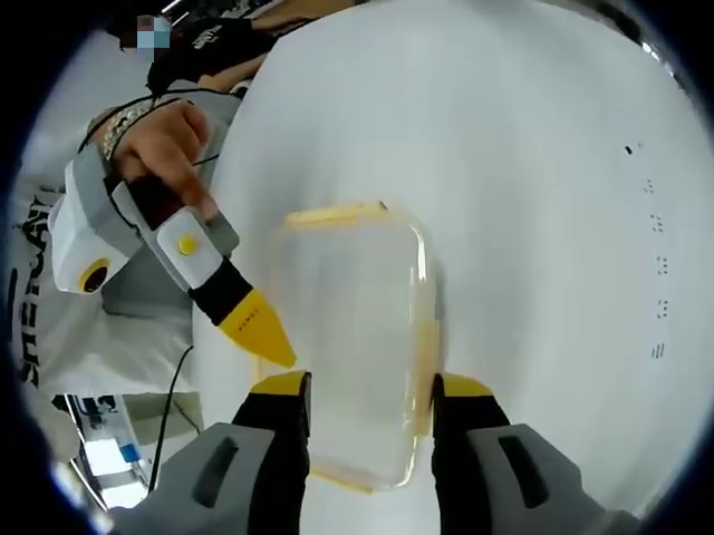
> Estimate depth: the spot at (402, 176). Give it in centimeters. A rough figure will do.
20 cm.
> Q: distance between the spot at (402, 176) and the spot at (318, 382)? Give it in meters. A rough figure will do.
0.20 m.
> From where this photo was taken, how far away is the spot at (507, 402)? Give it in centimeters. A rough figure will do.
14 cm.
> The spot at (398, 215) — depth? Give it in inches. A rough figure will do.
8 in.
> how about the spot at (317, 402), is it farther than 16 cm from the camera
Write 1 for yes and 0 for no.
1
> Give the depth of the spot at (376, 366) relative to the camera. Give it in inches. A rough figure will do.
7 in.
